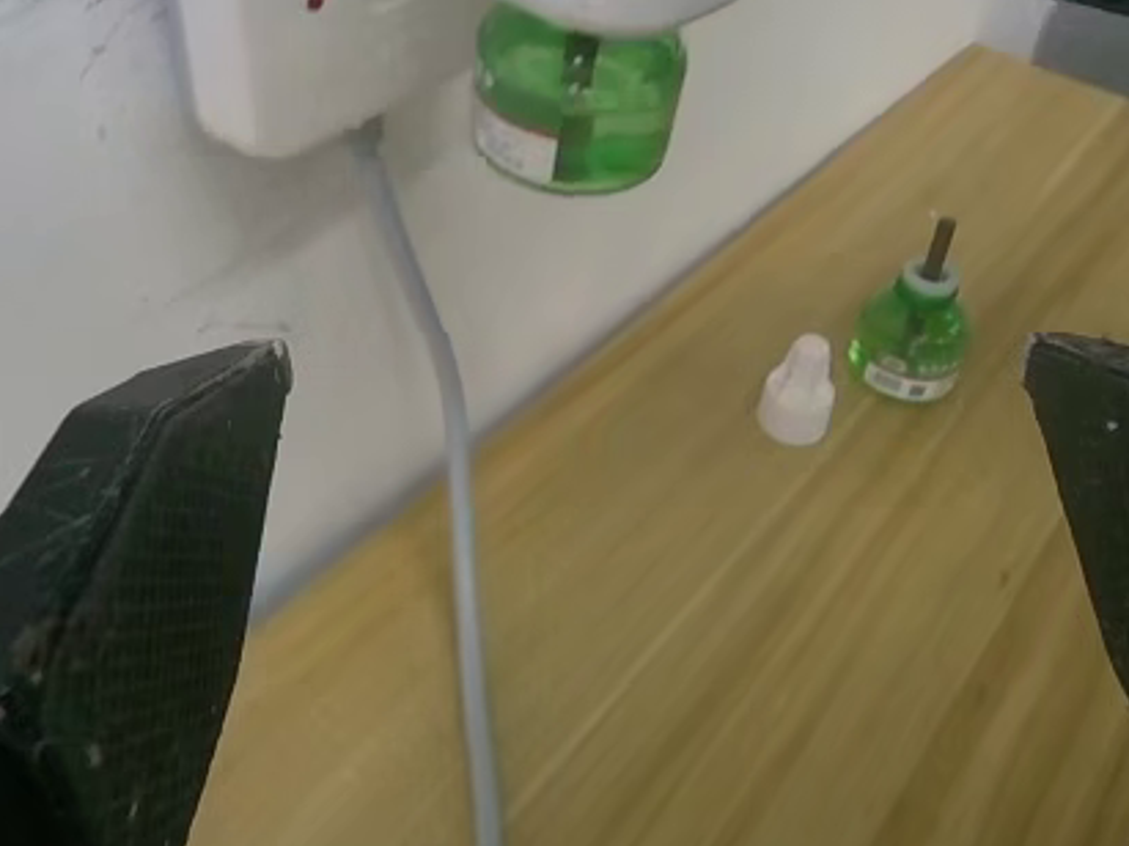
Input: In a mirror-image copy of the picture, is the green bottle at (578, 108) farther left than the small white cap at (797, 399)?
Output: no
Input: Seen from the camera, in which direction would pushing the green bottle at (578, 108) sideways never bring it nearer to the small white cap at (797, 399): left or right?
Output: left
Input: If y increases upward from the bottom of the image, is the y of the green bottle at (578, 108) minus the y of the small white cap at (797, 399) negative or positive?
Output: positive
